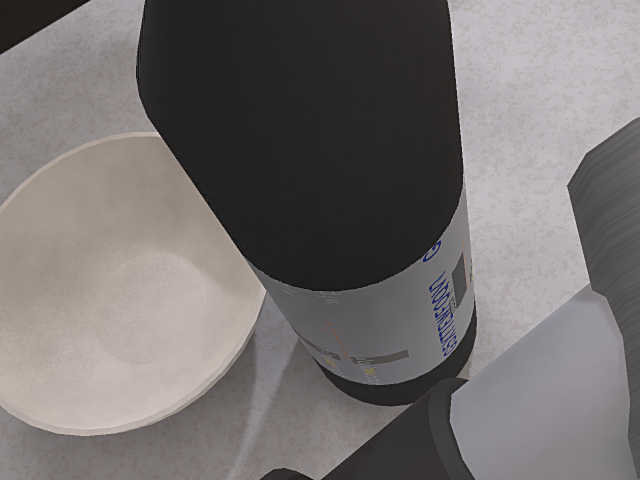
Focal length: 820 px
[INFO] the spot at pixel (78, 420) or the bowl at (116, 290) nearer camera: The spot at pixel (78, 420).
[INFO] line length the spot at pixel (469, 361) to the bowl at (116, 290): 20.1 centimeters.
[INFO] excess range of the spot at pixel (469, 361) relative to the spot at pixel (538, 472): 22.8 centimeters.
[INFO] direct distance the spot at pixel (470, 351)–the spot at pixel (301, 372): 8.8 centimeters.
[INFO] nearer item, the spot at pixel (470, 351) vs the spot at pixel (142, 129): The spot at pixel (470, 351).
